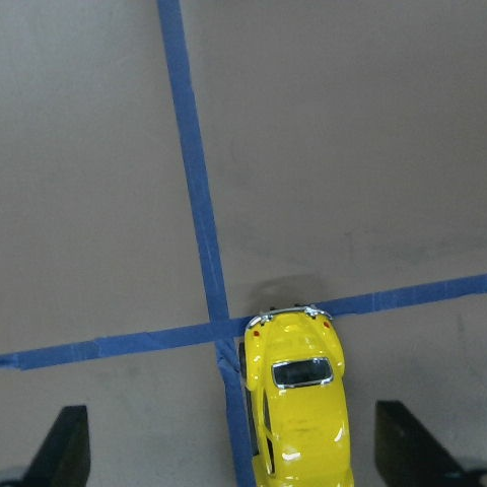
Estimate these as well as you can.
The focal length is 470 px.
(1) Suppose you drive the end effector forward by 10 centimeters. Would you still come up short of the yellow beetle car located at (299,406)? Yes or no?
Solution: no
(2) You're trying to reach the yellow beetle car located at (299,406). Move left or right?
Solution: right
